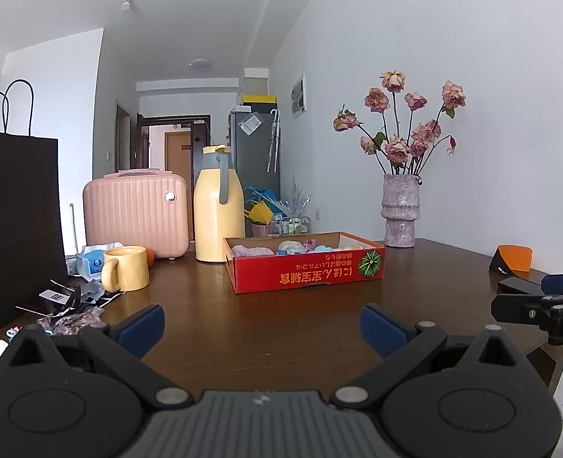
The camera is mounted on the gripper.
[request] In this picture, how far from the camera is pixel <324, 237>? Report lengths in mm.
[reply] In camera coordinates, pixel <324, 237> has a depth of 843 millimetres.
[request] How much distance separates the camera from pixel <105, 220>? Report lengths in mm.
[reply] Along the camera's viewing axis, pixel <105, 220> is 736 millimetres out.
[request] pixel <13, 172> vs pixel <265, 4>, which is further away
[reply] Of pixel <13, 172> and pixel <265, 4>, the one farther from the camera is pixel <265, 4>.
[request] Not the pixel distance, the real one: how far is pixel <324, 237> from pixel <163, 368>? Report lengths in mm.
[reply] In the real scene, pixel <324, 237> and pixel <163, 368> are separated by 603 millimetres, point to point.
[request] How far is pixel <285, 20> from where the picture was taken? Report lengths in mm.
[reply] Pixel <285, 20> appears at a camera distance of 2564 millimetres.
